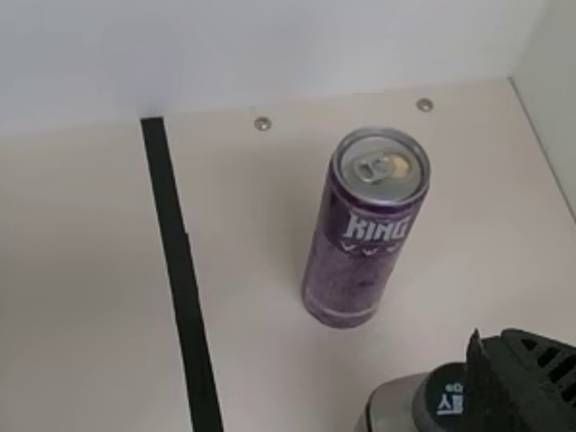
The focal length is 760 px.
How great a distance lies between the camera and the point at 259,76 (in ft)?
2.020

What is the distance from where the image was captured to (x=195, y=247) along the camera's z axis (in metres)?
0.561

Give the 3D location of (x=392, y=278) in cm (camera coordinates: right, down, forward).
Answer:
(7.6, 4.7, 56.1)

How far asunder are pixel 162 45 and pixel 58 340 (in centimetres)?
22.6

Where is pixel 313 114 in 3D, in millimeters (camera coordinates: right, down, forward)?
(20, -82, 642)

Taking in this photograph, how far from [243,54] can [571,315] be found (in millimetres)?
312

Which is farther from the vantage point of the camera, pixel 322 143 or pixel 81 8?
pixel 322 143

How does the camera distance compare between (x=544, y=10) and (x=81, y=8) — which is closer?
(x=81, y=8)

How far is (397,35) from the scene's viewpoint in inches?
24.08

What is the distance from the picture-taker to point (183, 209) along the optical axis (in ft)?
1.900

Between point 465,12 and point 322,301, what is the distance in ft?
0.850

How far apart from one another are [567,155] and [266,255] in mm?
251

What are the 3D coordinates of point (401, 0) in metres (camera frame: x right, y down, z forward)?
(0.084, -0.157, 0.585)

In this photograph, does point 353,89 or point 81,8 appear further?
point 353,89

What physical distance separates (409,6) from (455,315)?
233 millimetres

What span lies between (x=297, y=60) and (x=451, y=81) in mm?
146

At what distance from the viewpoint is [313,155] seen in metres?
0.619

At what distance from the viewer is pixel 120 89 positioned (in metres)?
0.594

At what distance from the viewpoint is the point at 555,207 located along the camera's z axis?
61.0 centimetres

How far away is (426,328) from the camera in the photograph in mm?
541

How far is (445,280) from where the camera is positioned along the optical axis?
564 mm
